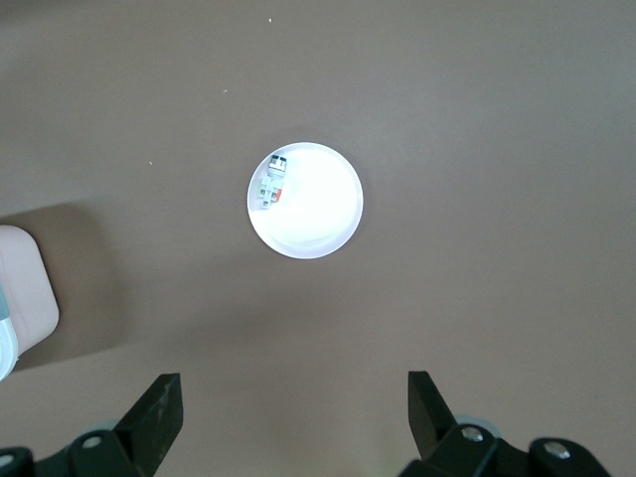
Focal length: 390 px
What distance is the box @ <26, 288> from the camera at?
about 22.4 inches
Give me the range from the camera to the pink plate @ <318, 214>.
about 24.7 inches
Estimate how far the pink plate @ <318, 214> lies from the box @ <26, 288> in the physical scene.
about 17.9 inches
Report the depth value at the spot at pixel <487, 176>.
about 24.6 inches
